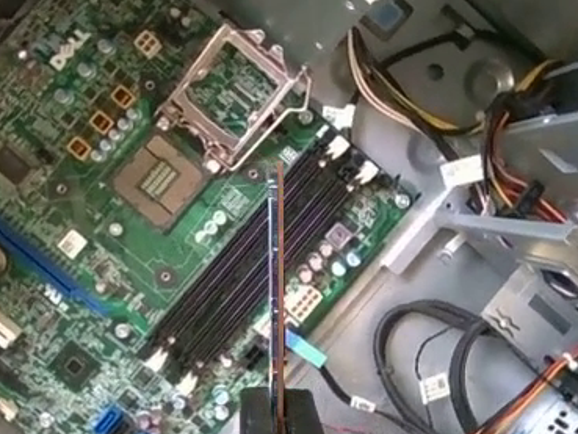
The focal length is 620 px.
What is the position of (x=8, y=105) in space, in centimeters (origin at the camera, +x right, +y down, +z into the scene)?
(-15.4, -6.1, 32.6)

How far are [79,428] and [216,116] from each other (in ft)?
0.63

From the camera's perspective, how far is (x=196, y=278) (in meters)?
0.34

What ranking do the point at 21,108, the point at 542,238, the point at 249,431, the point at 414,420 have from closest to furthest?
the point at 249,431, the point at 542,238, the point at 21,108, the point at 414,420

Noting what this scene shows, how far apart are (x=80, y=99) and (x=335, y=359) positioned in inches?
8.23

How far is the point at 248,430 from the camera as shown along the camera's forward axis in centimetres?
14.1

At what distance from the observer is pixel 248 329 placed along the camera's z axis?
34.7 centimetres

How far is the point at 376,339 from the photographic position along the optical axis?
36.5cm

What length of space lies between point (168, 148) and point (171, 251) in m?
0.06

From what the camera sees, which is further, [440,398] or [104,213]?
[440,398]

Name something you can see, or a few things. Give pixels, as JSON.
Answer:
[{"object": "ram", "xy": [276, 289]}]

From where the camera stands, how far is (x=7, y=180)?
0.33 meters

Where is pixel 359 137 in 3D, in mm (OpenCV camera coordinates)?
(40, -46, 362)

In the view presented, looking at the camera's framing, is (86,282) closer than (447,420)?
Yes

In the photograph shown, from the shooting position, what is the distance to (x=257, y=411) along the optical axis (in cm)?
15.1

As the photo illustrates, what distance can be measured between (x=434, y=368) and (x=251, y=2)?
23.3 cm

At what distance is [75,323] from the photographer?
336mm

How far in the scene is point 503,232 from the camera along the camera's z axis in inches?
10.68
